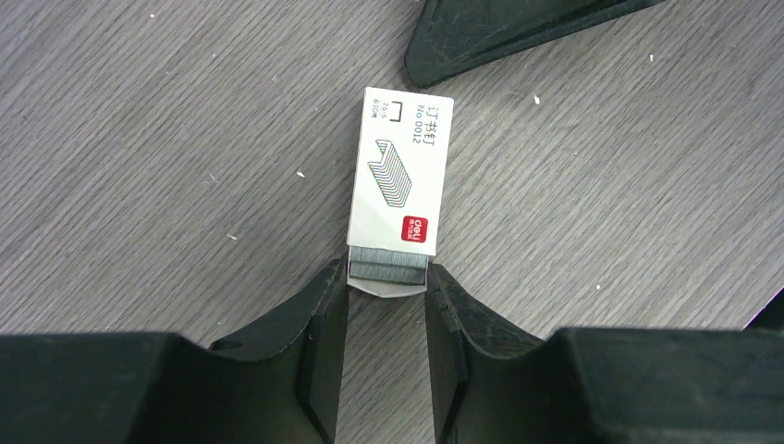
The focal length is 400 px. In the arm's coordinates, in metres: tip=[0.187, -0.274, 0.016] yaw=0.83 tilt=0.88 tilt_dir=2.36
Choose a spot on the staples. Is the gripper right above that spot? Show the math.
Staples: pixel (387, 268)
Where the gripper would land: (383, 271)
Gap right in the image ≈ 0.001 m
Gap up in the image ≈ 0.002 m
Image right, in the arm's axes = (cos(yaw), sin(yaw)) = (cos(0.83), sin(0.83)) = (0.675, 0.738)
Image up, in the arm's axes = (-sin(yaw), cos(yaw)) = (-0.738, 0.675)
Move = gap right × image right + gap up × image up = 0.001 × (0.675, 0.738) + 0.002 × (-0.738, 0.675) = (-0.001, 0.002) m
New position = tip + move = (0.187, -0.274) + (-0.001, 0.002) = (0.186, -0.272) m
Length of the move = √((-0.001)² + 0.002²) = 0.002 m
Lined up (within 0.02 m)? 0.002 < 0.02, so yes
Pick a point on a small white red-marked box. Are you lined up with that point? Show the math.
Small white red-marked box: pixel (399, 171)
Where the gripper would land: (383, 271)
Gap right in the image ≈ 0.004 m
Gap up in the image ≈ 0.035 m
Image right, in the arm's axes = (cos(yaw), sin(yaw)) = (cos(0.83), sin(0.83)) = (0.675, 0.738)
Image up, in the arm's axes = (-sin(yaw), cos(yaw)) = (-0.738, 0.675)
Move = gap right × image right + gap up × image up = 0.004 × (0.675, 0.738) + 0.035 × (-0.738, 0.675) = (-0.023, 0.027) m
New position = tip + move = (0.187, -0.274) + (-0.023, 0.027) = (0.164, -0.247) m
Length of the move = √((-0.023)² + 0.027²) = 0.035 m
Lined up (within 0.02 m)? 0.035 ≥ 0.02, so no
